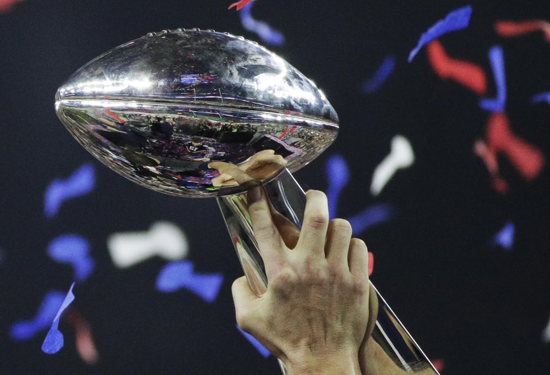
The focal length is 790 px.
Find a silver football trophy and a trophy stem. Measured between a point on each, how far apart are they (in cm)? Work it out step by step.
Silver football trophy: at (212, 136), depth ≈ 72.9 cm
Trophy stem: at (258, 278), depth ≈ 82.2 cm
Offset across the image ≈ 14.7 cm
Depth offset = 82.2 − 72.9 = 9.3 cm
Distance = √(offset across the image² + depth offset²) = √(14.7² + 9.3²) = 17.4 cm
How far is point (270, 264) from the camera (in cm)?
78.6
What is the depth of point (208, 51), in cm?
74.6
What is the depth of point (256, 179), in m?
0.784
